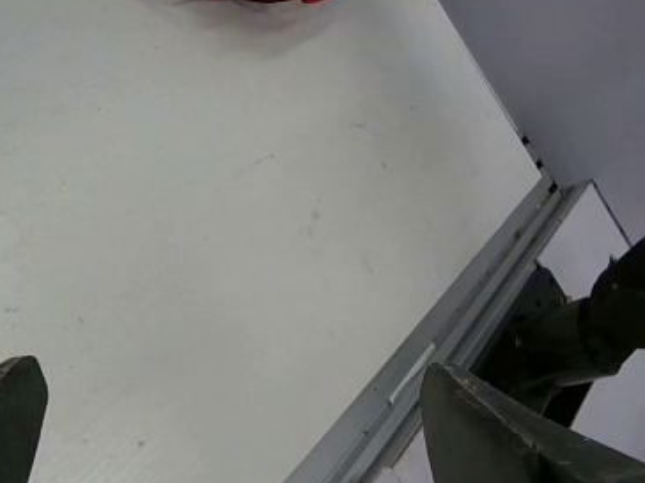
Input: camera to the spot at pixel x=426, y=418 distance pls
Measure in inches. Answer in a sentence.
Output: From the lens, the spot at pixel x=426, y=418 is about 5.8 inches away.
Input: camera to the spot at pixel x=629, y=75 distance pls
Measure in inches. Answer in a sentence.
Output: From the lens, the spot at pixel x=629, y=75 is about 28.4 inches away.
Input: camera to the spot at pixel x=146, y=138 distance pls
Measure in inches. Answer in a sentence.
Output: From the lens, the spot at pixel x=146, y=138 is about 15.4 inches away.
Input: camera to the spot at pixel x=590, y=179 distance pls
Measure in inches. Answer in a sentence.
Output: From the lens, the spot at pixel x=590, y=179 is about 31.0 inches away.
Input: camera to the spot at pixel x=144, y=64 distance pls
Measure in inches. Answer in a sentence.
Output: From the lens, the spot at pixel x=144, y=64 is about 16.2 inches away.
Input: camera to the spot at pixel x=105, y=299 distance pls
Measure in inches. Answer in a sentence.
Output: From the lens, the spot at pixel x=105, y=299 is about 13.1 inches away.
